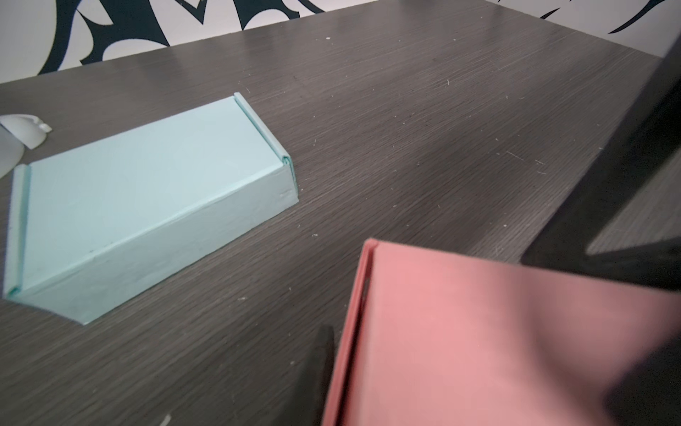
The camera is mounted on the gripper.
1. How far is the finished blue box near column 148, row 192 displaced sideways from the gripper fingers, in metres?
About 0.124 m left.
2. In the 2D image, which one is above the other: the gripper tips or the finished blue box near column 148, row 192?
In the 2D image, the finished blue box near column 148, row 192 is above the gripper tips.
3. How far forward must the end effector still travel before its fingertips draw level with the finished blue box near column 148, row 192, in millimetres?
77 mm along the approach axis.
